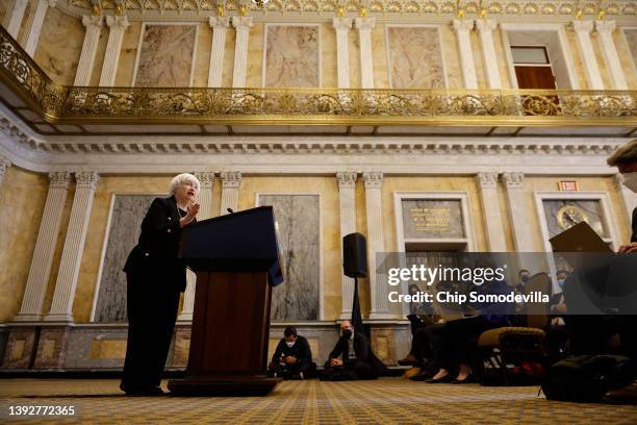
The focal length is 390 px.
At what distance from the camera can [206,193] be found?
9320 mm

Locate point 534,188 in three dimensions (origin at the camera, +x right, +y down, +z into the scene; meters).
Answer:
(5.40, -0.61, 9.66)

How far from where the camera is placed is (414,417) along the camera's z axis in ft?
5.45

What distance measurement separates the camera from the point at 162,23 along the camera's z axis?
37.1 feet

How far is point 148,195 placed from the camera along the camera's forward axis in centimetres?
941

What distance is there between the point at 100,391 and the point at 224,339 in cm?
183

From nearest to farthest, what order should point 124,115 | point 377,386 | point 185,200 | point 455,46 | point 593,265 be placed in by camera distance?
point 593,265 < point 185,200 < point 377,386 < point 124,115 < point 455,46

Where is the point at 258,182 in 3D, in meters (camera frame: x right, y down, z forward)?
(-1.49, -0.74, 9.64)

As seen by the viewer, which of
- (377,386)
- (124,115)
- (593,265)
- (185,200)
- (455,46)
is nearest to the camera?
(593,265)

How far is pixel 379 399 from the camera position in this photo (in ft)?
8.54

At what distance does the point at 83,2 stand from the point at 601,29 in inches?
590

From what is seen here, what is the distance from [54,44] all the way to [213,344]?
11.4 m

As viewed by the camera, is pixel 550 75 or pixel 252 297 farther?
pixel 550 75

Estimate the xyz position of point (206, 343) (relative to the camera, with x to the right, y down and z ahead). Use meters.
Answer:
(-0.76, 0.89, 2.62)

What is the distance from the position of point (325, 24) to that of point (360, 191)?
5.48 metres

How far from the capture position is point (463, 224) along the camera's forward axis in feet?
30.8

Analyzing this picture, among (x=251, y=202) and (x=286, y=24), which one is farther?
(x=286, y=24)

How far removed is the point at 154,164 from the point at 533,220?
9377 mm

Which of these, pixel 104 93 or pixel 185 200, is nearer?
pixel 185 200

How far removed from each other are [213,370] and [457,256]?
8222 millimetres

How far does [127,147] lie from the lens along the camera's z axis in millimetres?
9508

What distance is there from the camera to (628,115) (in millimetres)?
9586

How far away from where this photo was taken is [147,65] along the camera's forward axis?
10.7 meters
